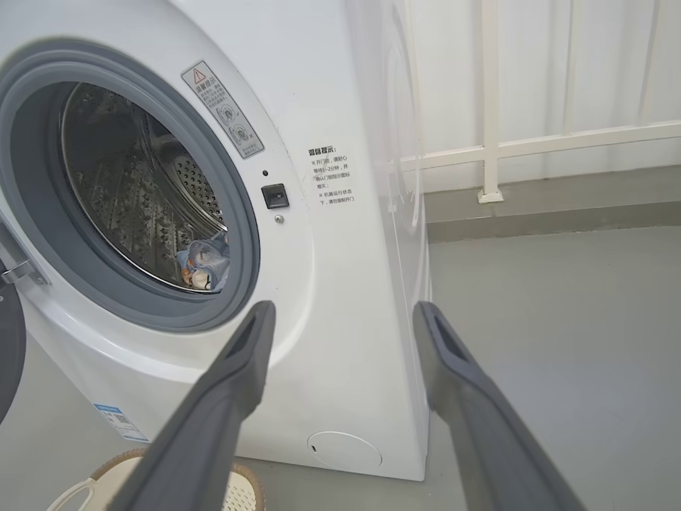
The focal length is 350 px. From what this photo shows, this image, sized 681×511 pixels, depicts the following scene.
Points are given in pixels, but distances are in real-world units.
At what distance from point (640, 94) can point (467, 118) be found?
1.388 feet

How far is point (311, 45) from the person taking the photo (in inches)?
8.80

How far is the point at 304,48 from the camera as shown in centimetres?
22.5

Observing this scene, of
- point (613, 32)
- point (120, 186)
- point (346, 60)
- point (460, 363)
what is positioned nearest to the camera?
point (460, 363)

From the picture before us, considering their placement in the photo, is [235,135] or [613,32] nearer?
[235,135]

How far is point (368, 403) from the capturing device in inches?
15.32

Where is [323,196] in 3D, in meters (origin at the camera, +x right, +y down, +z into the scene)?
(-0.012, -0.046, 0.275)

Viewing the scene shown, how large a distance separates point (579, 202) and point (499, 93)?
0.37 metres

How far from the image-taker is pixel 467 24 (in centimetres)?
85.1

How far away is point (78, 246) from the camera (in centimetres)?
43.6

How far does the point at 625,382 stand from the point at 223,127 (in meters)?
0.69

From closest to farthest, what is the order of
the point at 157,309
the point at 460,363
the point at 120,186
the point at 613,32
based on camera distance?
the point at 460,363, the point at 157,309, the point at 120,186, the point at 613,32

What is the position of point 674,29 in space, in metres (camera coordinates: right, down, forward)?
(0.792, -0.536, 0.772)

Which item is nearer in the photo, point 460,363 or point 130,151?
point 460,363

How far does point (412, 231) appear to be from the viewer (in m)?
0.45

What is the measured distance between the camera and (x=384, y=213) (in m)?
0.28

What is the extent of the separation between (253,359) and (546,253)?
0.98 metres

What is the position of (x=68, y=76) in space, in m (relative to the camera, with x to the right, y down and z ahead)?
(-0.236, -0.156, 0.285)

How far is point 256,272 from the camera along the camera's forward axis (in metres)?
0.36

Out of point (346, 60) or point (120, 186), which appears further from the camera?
point (120, 186)

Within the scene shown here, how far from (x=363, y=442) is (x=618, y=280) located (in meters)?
0.69

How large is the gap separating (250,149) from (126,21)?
13.1cm

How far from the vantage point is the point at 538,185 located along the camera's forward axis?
3.504ft
